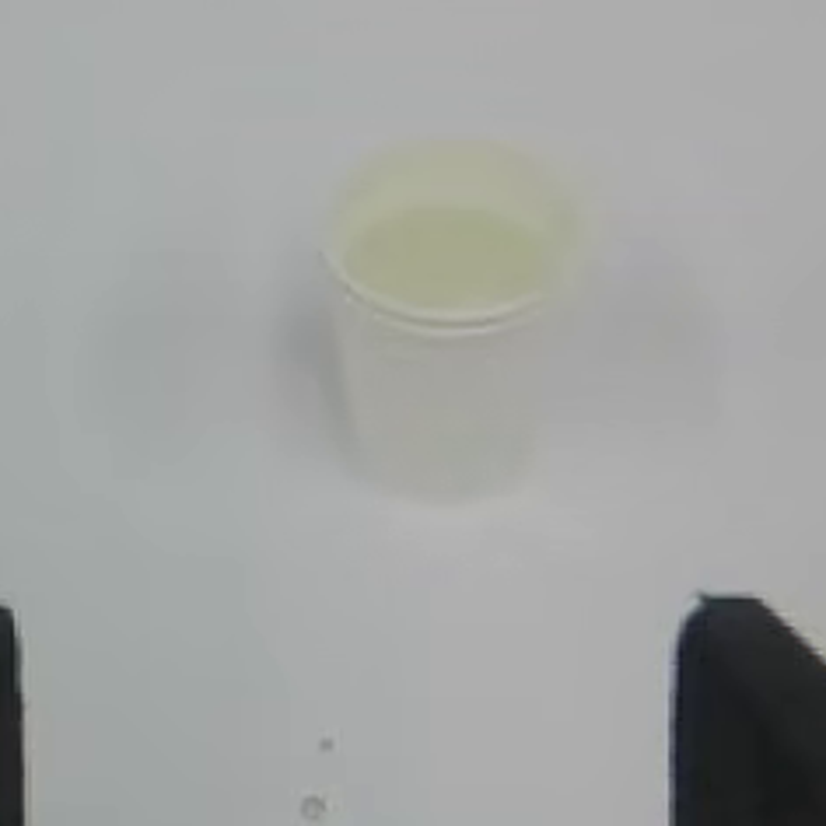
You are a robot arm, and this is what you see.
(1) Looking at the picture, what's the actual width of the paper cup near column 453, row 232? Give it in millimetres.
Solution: ~53 millimetres
